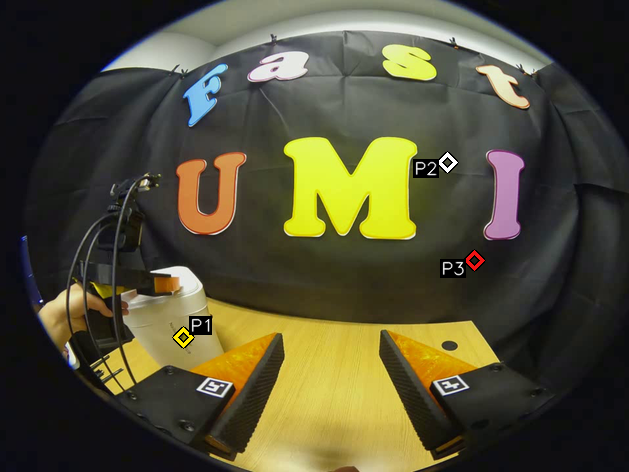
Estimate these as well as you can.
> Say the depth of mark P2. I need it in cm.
around 50.4 cm
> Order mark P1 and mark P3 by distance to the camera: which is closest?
mark P1
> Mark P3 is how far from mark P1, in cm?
around 86.5 cm
